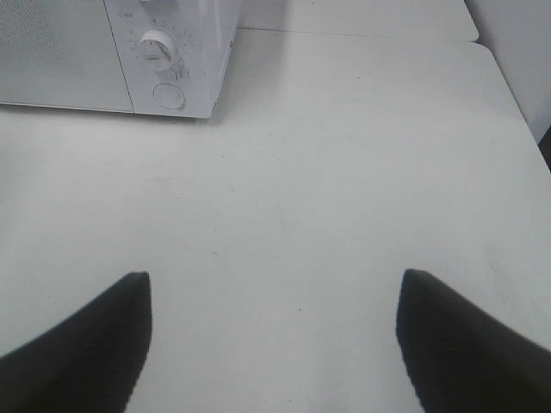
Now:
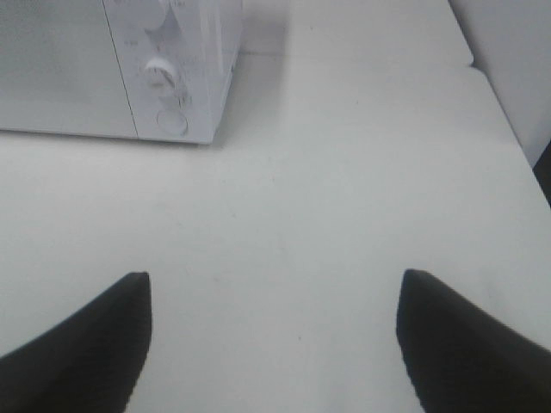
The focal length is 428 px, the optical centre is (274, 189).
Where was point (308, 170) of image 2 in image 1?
[308, 148]
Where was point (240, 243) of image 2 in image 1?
[238, 221]
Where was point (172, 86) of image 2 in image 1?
[168, 59]
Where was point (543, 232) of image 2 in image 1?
[546, 211]
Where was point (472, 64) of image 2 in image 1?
[477, 41]
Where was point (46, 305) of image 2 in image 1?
[42, 280]
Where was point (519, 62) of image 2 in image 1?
[526, 37]
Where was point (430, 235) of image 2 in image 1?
[430, 213]
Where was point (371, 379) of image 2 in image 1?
[368, 356]
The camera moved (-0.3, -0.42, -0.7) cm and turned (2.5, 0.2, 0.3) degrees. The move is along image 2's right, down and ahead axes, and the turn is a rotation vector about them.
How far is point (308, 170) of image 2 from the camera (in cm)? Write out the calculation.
Same point in image 1: (308, 148)
Lens distortion: small
Without the rotation = (308, 148) rotated by (-2.5, -0.2, -0.3) degrees = (306, 167)
Shift in y = 167 − 170 = -3 px, too small to triangulate
Estimated depth ≈ 53.1 cm
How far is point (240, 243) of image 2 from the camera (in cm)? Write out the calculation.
Same point in image 1: (238, 221)
Lens distortion: small
Without the rotation = (238, 221) rotated by (-2.5, -0.2, -0.3) degrees = (237, 240)
Shift in x = 237 − 240 = -3 px, too small to triangulate
Estimated depth ≈ 45.3 cm
